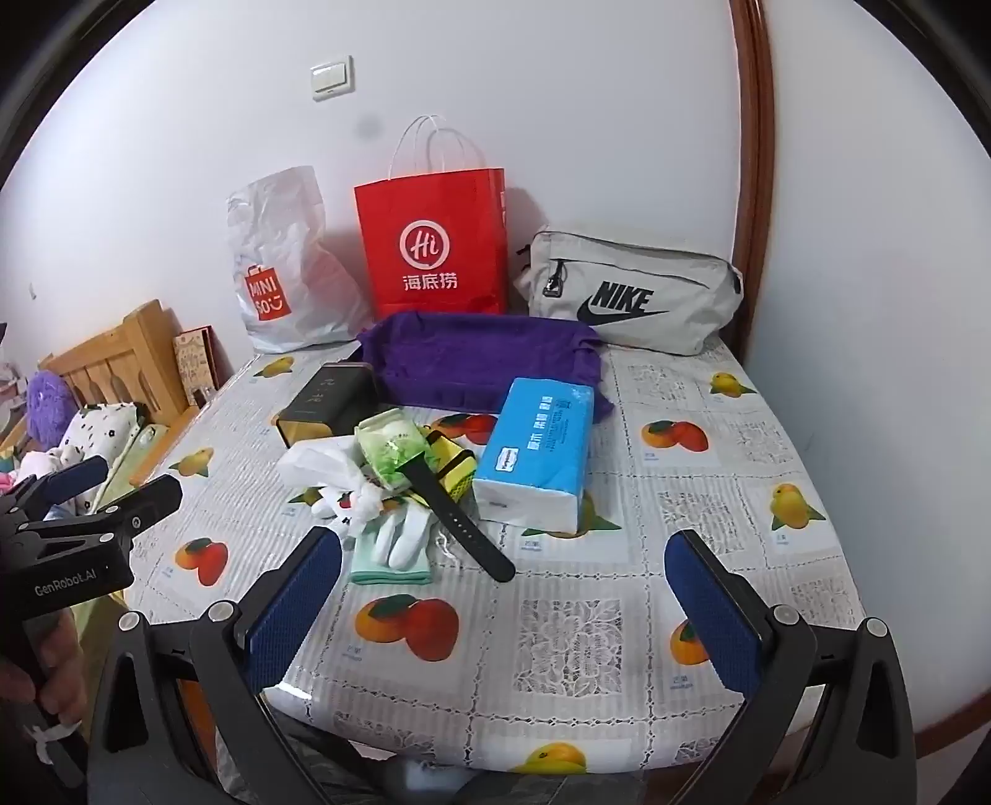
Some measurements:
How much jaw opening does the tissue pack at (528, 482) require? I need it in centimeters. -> Around 8.8cm, I'd say.
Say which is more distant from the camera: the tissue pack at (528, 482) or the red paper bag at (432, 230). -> Looks like the red paper bag.
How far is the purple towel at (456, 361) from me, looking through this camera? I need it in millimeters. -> The depth is 558mm.
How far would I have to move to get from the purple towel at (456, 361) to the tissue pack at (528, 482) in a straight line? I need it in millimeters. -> It's about 304mm.
